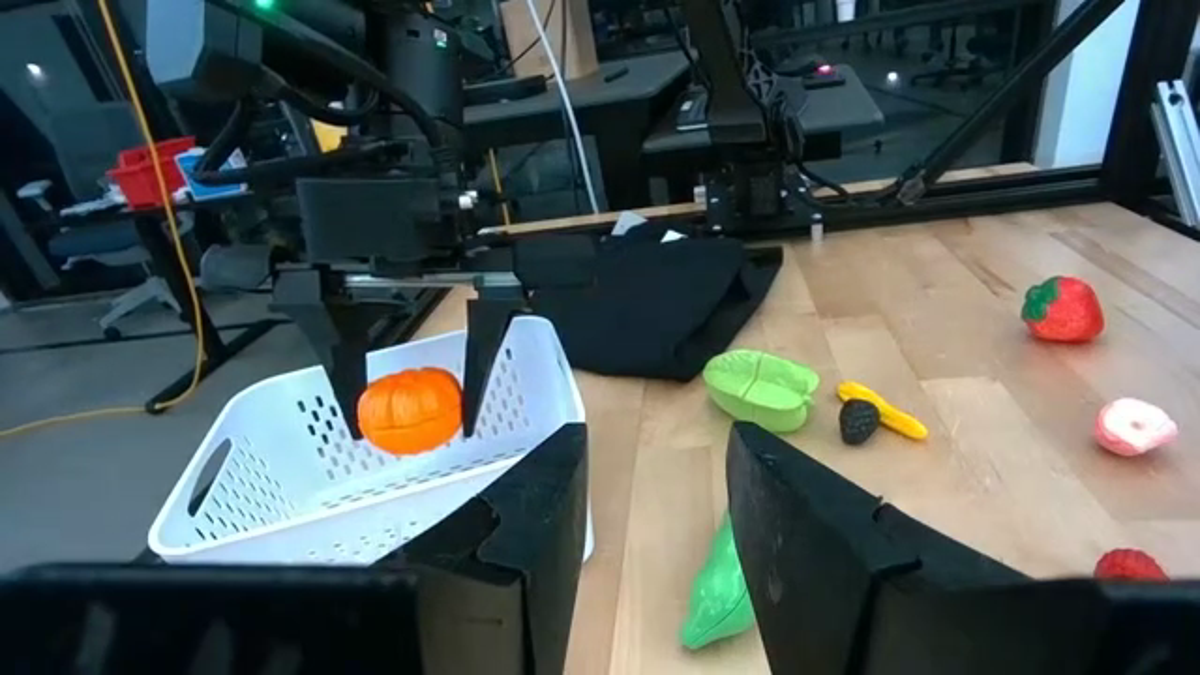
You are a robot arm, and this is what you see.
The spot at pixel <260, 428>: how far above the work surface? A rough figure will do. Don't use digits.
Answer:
two inches
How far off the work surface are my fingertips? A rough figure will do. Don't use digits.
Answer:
seven inches
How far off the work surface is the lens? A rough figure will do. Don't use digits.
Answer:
ten inches
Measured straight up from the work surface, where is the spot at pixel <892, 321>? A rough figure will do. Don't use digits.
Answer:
zero inches
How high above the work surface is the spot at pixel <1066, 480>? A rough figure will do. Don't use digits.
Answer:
zero inches
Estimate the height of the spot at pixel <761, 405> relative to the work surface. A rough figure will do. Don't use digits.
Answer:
one inch
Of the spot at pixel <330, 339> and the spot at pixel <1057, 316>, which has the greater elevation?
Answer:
the spot at pixel <330, 339>
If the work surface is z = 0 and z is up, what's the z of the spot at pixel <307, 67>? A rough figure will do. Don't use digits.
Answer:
ten inches
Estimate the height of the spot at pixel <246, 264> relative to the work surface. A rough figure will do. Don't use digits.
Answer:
seven inches
